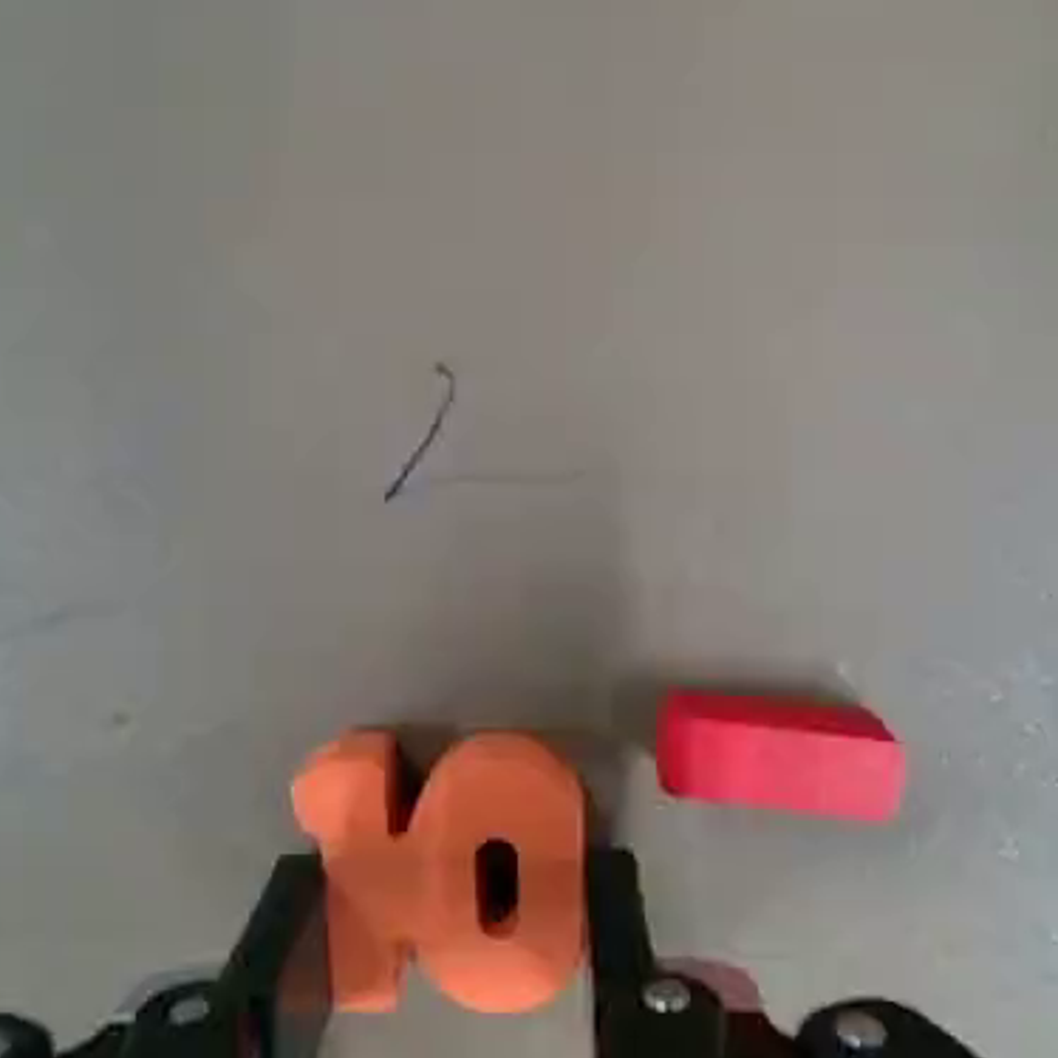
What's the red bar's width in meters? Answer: 0.014 meters
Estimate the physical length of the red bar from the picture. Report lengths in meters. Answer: 0.032 meters
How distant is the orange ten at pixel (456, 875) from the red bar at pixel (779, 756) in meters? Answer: 0.046 meters
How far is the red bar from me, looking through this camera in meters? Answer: 0.144 meters
